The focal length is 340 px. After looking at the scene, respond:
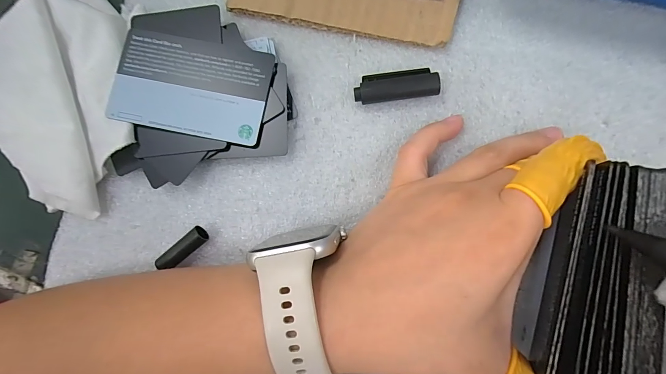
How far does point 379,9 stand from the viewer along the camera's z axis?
0.619 ft

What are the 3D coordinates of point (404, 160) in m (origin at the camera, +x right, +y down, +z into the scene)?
(0.036, -0.013, 0.168)

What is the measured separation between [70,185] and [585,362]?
0.816ft

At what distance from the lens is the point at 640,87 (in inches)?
6.96

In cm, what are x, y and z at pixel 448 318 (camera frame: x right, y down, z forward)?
(4.2, 4.8, 12.2)

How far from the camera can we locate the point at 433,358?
0.12 meters

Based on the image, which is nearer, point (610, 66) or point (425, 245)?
point (425, 245)

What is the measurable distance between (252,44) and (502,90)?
5.59 inches

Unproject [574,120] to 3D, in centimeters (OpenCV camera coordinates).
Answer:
(12.8, -3.5, 17.8)

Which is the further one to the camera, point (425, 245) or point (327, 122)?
point (327, 122)

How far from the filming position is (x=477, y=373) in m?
0.13

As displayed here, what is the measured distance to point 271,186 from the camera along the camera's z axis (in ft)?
0.61

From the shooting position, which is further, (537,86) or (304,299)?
(537,86)

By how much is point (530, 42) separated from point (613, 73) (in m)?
0.04

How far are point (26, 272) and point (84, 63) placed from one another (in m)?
0.12

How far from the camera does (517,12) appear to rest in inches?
7.42

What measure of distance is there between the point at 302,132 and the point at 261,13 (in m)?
0.07

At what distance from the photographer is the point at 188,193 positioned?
191mm

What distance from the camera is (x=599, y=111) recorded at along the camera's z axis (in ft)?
0.58

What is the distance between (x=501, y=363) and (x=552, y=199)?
6.7cm

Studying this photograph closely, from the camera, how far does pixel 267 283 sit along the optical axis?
0.13m
